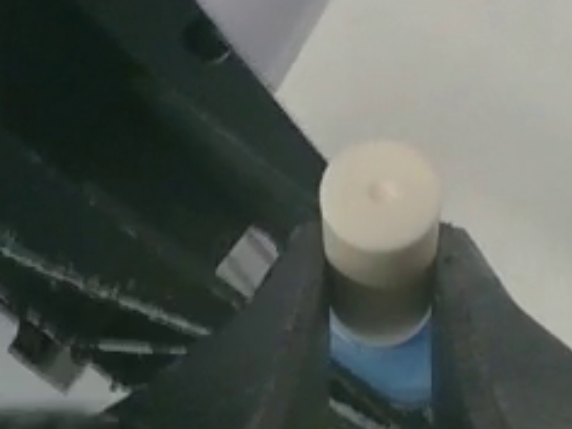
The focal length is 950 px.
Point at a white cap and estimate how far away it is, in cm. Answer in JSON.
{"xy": [381, 195], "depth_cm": 11.7}
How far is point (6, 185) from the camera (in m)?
0.162
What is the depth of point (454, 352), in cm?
9.4
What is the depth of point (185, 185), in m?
0.205
